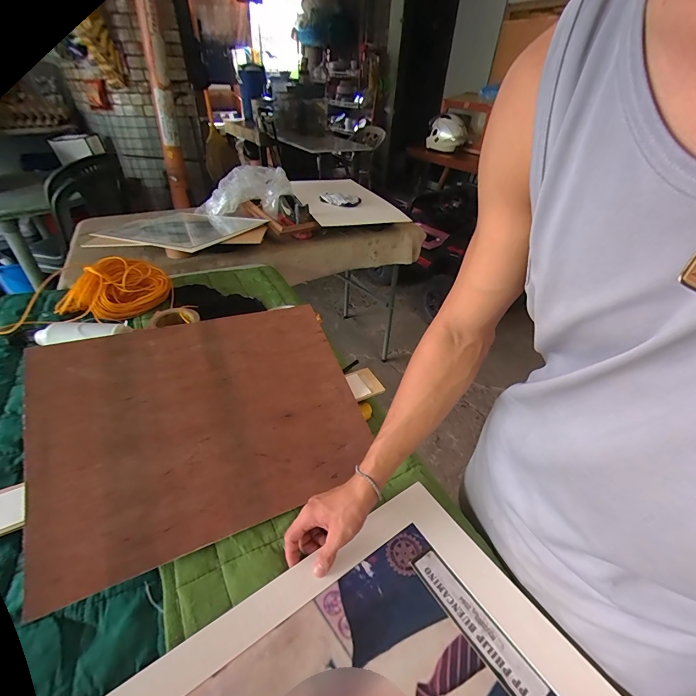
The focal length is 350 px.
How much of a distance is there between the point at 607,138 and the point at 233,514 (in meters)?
0.525

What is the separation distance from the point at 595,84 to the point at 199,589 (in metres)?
0.568

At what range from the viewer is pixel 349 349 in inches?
79.01

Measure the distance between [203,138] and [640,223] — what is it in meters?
2.708

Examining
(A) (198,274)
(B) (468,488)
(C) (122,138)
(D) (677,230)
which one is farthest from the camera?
(C) (122,138)

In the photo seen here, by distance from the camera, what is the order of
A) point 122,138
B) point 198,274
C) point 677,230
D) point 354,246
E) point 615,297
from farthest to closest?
point 122,138 > point 354,246 > point 198,274 > point 615,297 > point 677,230

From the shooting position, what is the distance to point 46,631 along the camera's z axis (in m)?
0.380

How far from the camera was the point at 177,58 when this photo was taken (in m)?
1.898

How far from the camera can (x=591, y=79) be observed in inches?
7.05

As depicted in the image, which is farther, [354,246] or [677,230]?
[354,246]

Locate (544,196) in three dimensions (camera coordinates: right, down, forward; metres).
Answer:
(0.120, -0.092, 0.211)

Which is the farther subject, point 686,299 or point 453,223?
point 453,223

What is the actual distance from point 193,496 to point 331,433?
0.217 m

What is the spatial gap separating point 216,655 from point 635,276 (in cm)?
49.2

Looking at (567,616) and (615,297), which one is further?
(567,616)

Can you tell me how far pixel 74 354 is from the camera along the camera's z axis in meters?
0.528

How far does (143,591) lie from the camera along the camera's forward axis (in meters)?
0.415

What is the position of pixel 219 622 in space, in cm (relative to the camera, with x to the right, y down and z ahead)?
(-14.1, 30.1, 38.1)

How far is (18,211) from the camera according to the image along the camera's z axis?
1.544 meters

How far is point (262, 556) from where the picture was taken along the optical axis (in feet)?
1.458

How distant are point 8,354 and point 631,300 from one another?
3.236 ft

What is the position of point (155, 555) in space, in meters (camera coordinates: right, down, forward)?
(-0.233, 0.251, 0.420)

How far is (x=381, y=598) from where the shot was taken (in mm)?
417
